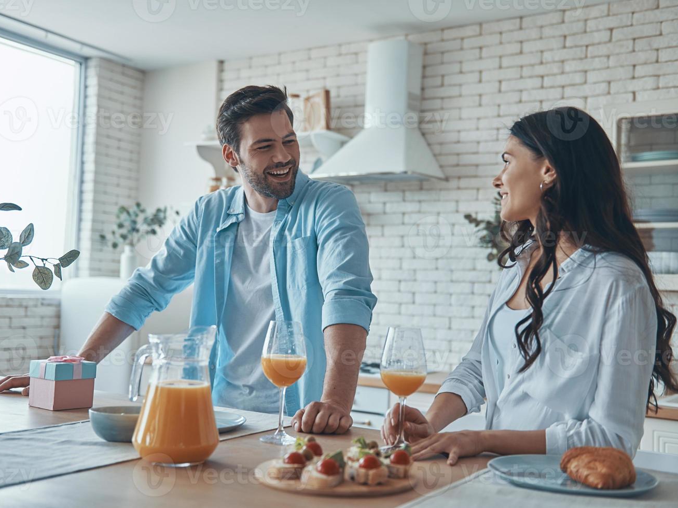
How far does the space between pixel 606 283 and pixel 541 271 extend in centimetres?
18

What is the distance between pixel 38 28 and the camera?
14.5ft

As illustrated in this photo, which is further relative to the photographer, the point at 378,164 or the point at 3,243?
the point at 378,164

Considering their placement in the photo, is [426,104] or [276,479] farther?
[426,104]

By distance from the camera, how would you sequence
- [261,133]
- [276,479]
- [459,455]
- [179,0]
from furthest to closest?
[179,0], [261,133], [459,455], [276,479]

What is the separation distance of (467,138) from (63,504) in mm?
3482

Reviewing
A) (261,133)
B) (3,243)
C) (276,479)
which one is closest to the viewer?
(276,479)

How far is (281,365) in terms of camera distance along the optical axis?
4.46ft

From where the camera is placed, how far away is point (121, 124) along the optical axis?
5.15 metres

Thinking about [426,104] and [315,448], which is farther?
[426,104]

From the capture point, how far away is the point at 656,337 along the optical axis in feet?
4.69

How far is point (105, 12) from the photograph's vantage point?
4104 mm

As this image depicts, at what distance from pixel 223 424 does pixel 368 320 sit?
534 mm

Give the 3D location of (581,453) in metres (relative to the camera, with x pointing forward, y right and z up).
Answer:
(1.09, 0.37, -0.30)

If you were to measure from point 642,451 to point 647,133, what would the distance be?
7.38 feet

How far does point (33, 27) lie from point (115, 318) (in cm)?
304

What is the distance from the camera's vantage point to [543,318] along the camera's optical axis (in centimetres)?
148

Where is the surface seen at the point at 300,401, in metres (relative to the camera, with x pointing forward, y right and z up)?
(2.05, -0.11, -0.43)

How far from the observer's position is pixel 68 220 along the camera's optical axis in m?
4.94

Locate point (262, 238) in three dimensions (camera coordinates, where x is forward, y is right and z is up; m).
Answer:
(2.17, -0.23, 0.05)

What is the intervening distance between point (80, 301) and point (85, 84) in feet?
5.11

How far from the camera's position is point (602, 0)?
12.1ft

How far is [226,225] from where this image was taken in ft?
7.21
